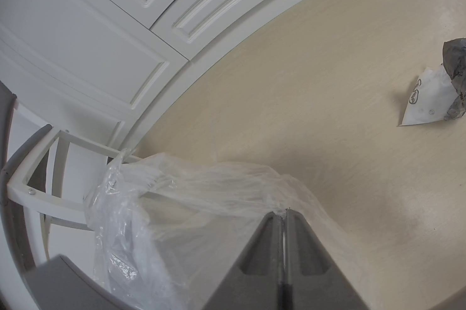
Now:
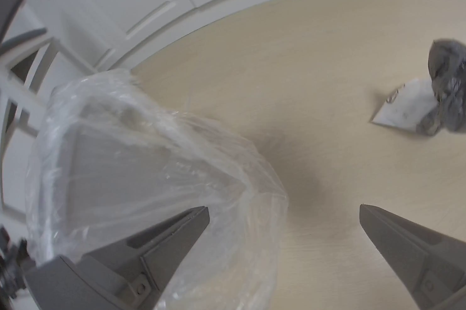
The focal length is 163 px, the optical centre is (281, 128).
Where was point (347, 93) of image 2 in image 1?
[369, 104]
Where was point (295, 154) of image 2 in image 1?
[342, 179]
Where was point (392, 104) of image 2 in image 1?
[416, 104]
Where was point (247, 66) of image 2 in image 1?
[262, 105]
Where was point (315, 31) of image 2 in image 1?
[314, 49]
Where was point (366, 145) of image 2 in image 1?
[403, 149]
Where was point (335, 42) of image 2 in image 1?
[337, 55]
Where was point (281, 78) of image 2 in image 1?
[301, 108]
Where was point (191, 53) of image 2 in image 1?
[201, 106]
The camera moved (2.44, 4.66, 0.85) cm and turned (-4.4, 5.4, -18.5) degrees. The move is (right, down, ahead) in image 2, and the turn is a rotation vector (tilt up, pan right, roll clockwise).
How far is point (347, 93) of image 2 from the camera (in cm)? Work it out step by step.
Match in image 1: (369, 104)
Lens distortion: too large to triangulate
Depth by eye ≈ 27.5 cm
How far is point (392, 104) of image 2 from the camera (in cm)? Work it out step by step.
Match in image 1: (416, 104)
Lens distortion: too large to triangulate
Depth by eye ≈ 20.9 cm
